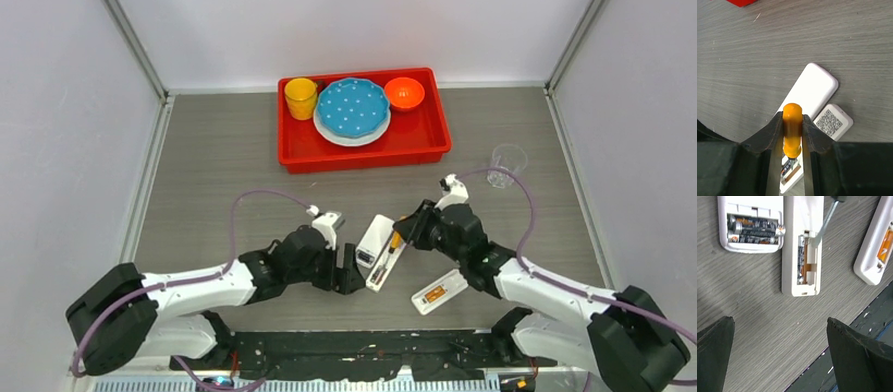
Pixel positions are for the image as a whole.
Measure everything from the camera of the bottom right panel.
**Question:** Ranking the wide remote seen at [749, 198] and the narrow remote seen at [802, 208] by distance from the camera, which comes out farther?
**Answer:** the narrow remote

**Question:** What's the depth of the point at [736, 245] in this frame?
**Answer:** 15.1 cm

**Question:** Identify the one closer to the camera: the point at [852, 269] or the point at [892, 324].
**Answer:** the point at [852, 269]

**Question:** Which lies at a shorter distance from the camera: the point at [735, 220] or the point at [761, 319]?
**Answer:** the point at [735, 220]

**Question:** Does the point at [878, 271] or the point at [846, 356] sit farther from the camera?
**Answer:** the point at [878, 271]

**Question:** Can you measure the narrow remote seen at [802, 208] to the wide remote seen at [749, 198]?
**Answer:** 4.8 cm

